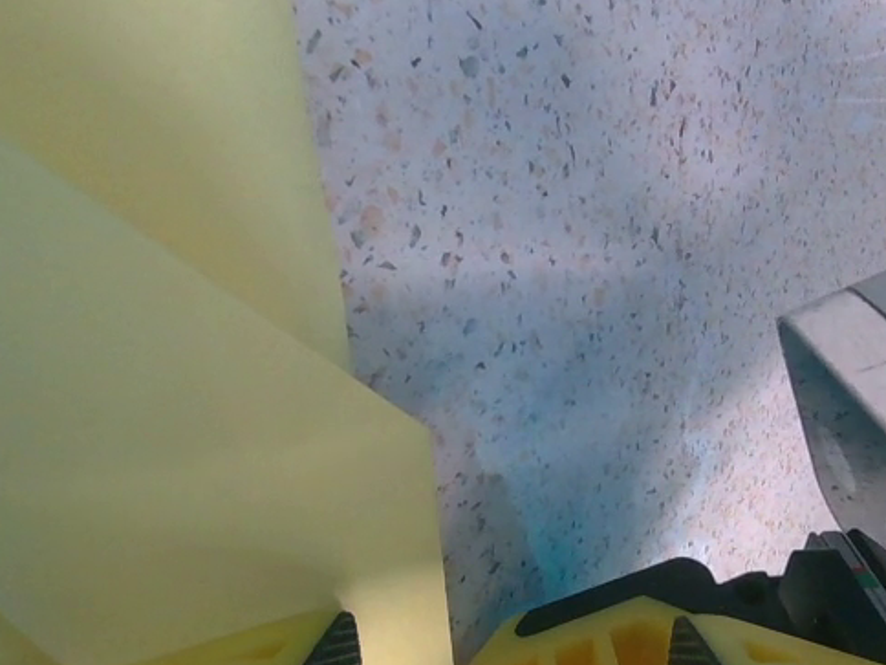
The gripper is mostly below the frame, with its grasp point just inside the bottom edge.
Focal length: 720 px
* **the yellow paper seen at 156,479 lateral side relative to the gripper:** left
